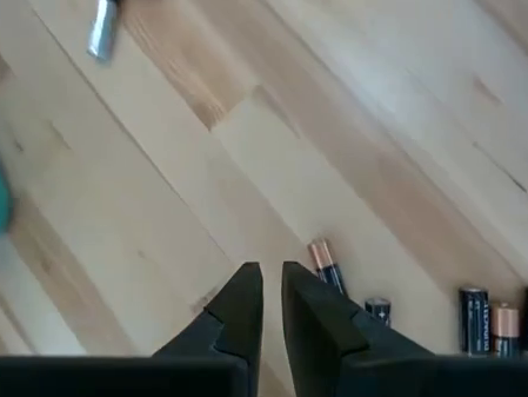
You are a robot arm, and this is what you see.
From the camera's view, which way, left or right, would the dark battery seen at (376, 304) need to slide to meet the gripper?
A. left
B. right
A
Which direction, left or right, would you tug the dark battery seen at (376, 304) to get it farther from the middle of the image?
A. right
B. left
A
